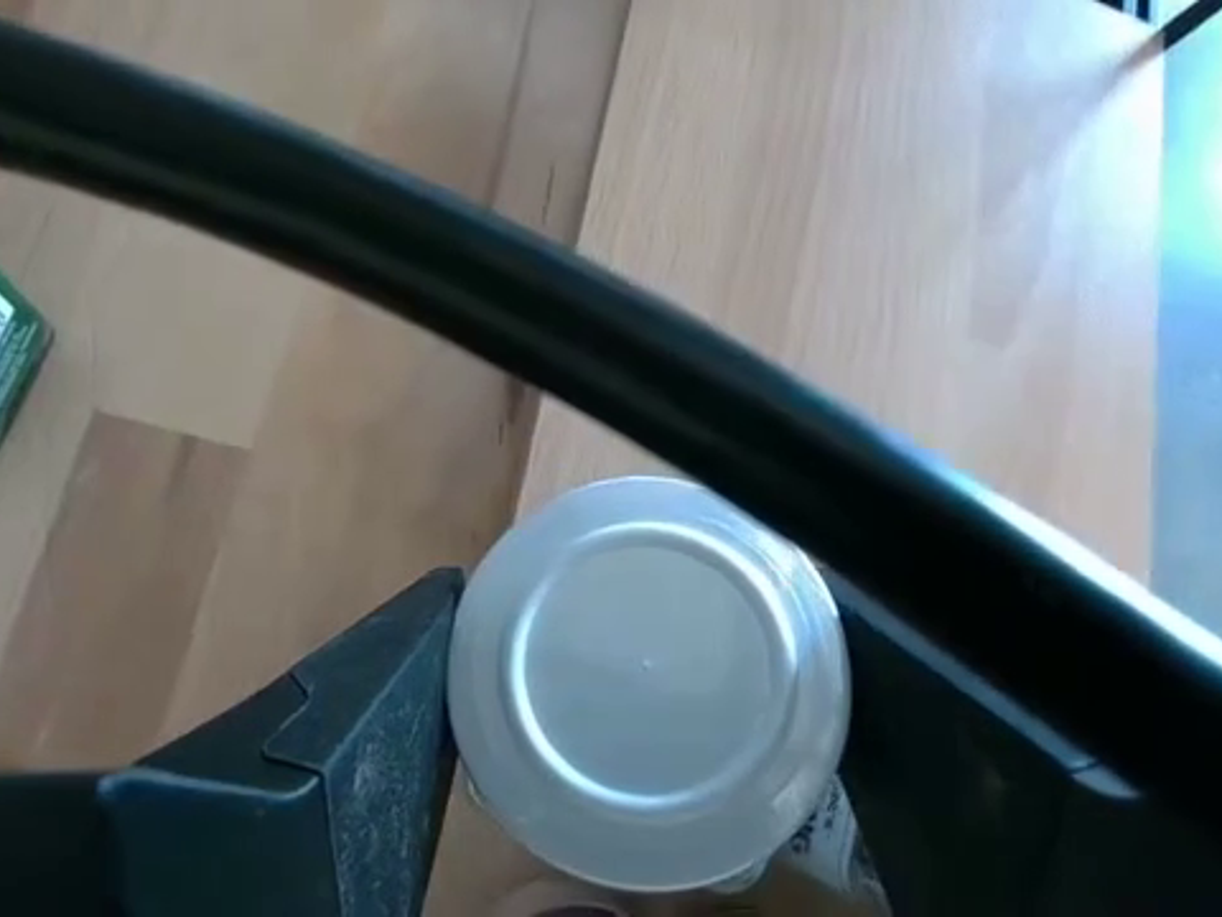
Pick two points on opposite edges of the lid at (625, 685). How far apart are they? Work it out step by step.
True span ≈ 4.3 cm
Opposite edges: (451, 685), (849, 685)
Span in pixels = 849 - 451 = 398 px
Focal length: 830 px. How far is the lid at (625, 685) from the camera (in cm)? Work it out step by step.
Distance from the camera = focal length * true span / span in pixels = 830 * 4.3 / 398 = 9.0 cm
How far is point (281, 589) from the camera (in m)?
0.233
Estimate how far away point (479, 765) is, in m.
0.085
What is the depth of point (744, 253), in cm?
23.9
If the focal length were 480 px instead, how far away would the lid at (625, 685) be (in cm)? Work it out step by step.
Distance from the camera = focal length * true span / span in pixels = 480 * 4.3 / 398 = 5.2 cm
